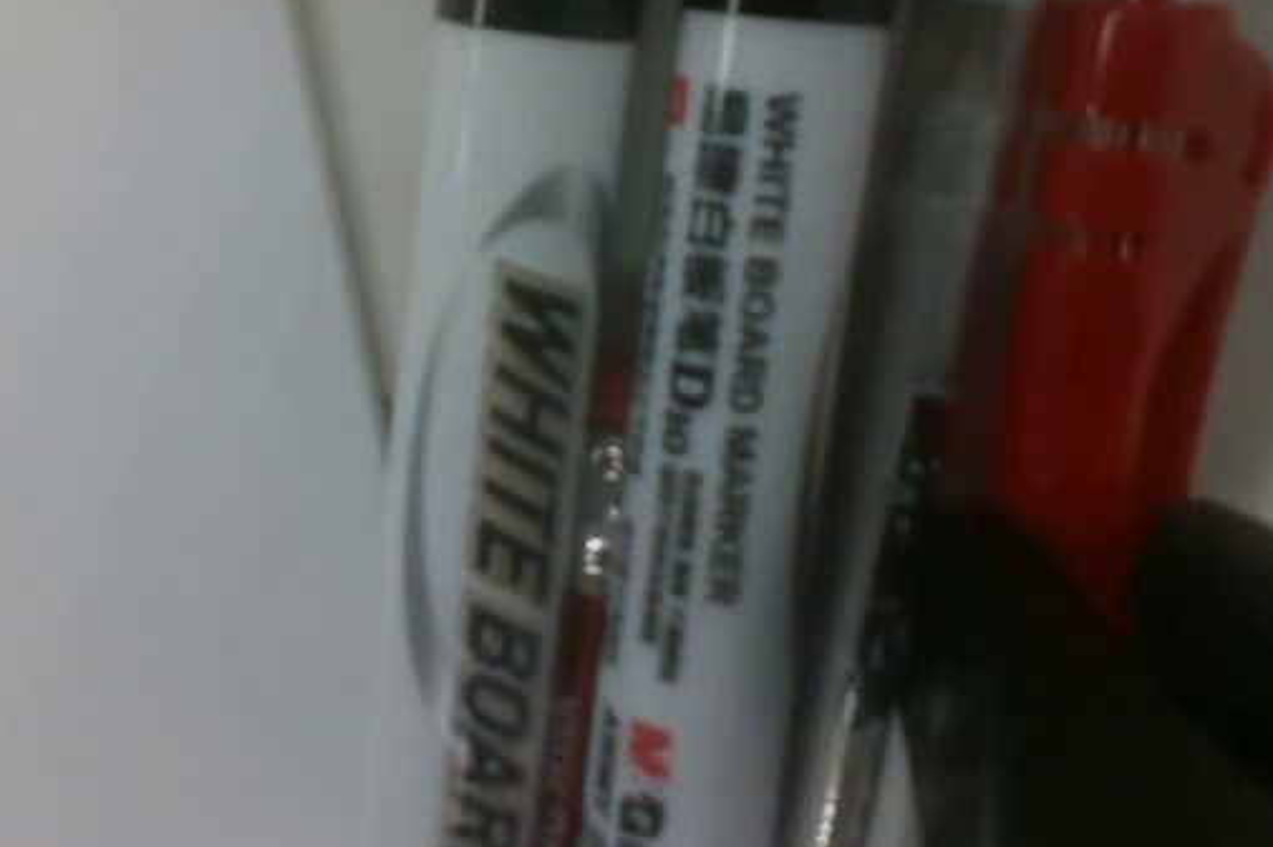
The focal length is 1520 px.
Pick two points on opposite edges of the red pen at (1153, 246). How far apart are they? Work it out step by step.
Actual span ≈ 1.7 cm
Opposite edges: (1033, 235), (1244, 255)
Span in pixels = sqrt((1244 - 1033)^2 + (255 - 235)^2) = 212 px
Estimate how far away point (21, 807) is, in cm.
14.5
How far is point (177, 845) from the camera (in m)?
0.144
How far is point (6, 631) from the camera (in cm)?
14.1
